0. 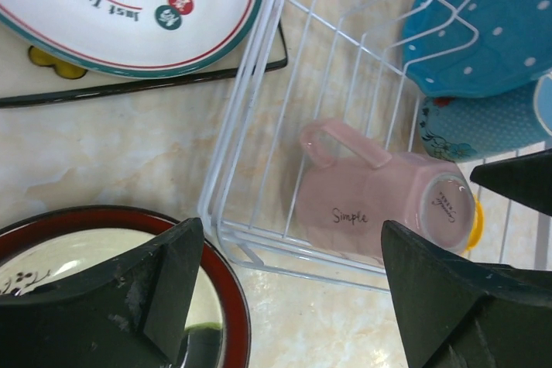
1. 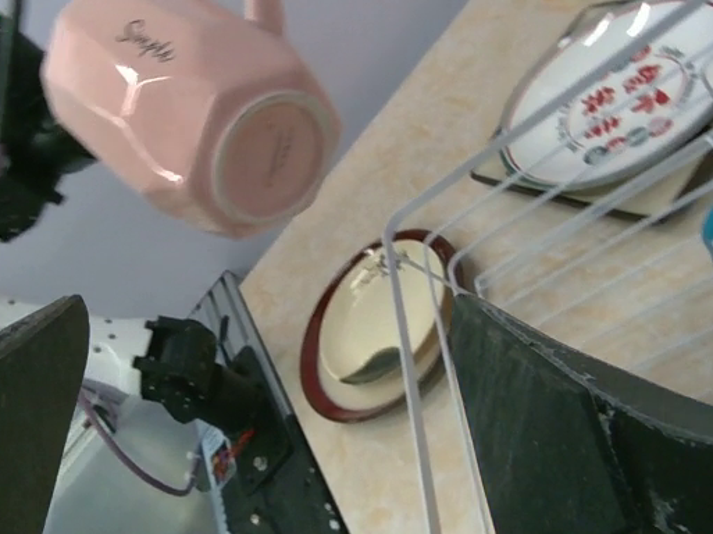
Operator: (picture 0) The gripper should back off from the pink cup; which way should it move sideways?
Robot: left
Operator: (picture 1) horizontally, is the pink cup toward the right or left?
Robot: left
